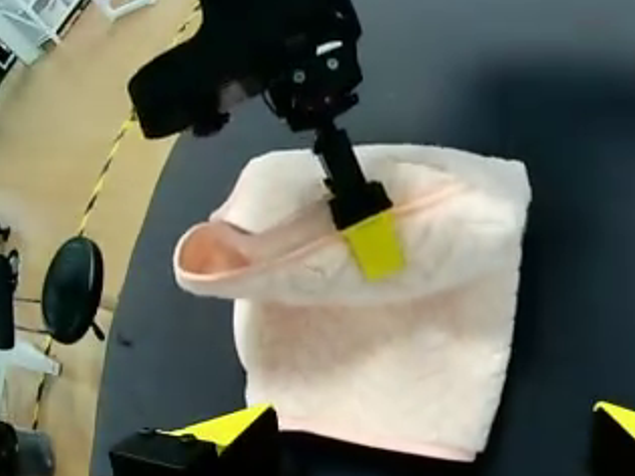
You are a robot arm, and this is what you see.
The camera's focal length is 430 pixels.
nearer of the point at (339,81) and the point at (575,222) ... the point at (339,81)
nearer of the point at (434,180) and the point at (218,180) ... the point at (434,180)
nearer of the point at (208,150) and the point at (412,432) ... the point at (412,432)
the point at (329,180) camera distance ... 21.9cm
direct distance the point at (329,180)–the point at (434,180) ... 6.3cm
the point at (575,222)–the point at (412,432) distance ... 17.6cm
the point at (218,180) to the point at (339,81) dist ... 23.5cm
